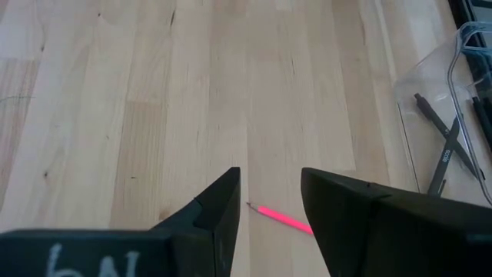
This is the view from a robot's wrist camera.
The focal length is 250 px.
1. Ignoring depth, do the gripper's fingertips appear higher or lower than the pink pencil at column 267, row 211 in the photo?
higher
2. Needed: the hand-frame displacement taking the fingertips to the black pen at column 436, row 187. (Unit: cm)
25.1 cm to the right / 12.5 cm down / 19.7 cm forward
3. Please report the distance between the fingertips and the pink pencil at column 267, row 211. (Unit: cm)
roughly 18.5 cm
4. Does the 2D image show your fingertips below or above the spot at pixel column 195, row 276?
above
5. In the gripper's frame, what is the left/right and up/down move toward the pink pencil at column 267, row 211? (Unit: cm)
1.5 cm to the right / 12.0 cm down
